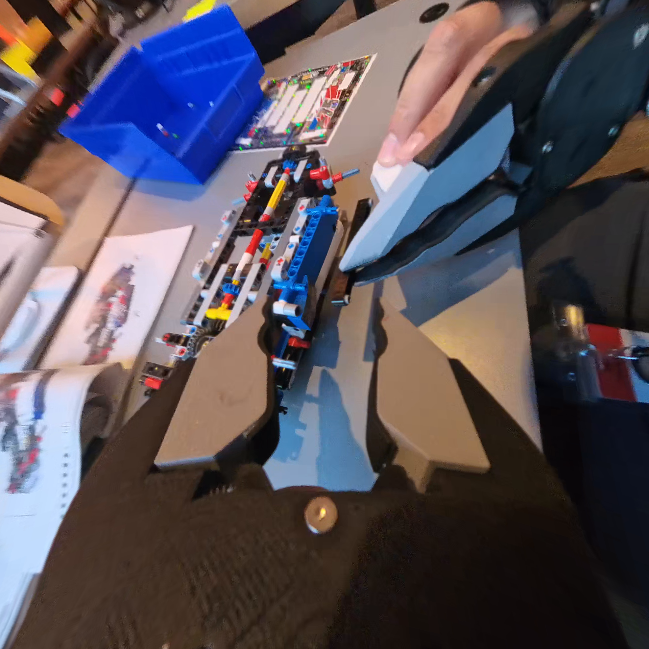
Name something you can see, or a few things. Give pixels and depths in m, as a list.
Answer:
- blue side beam [309,245]: 0.178 m
- sticker sheet [309,101]: 0.381 m
- partly built lego chassis [281,242]: 0.197 m
- grey table [456,337]: 0.190 m
- blue bin [168,105]: 0.557 m

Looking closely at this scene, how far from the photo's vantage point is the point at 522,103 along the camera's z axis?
116 mm

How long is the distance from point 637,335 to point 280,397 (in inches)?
10.87

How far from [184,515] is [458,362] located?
0.275 ft

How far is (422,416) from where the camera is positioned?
7.2 cm

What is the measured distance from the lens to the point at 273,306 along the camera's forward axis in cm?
16.3

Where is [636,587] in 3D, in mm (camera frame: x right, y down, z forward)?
(207, 174, 181)

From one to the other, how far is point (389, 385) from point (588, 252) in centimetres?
30.7

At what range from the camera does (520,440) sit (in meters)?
0.067

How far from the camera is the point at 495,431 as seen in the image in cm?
6.9

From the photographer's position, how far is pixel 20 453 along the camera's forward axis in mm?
258

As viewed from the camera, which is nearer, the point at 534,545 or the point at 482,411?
the point at 534,545

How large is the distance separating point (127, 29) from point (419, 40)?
70.9 centimetres

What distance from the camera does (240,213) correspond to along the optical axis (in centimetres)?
23.7

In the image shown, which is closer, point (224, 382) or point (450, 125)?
point (224, 382)

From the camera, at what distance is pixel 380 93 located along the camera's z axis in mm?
326

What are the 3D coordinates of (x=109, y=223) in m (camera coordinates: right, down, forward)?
(-0.383, -0.179, 0.486)

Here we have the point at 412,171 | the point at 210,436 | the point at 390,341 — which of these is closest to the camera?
the point at 210,436
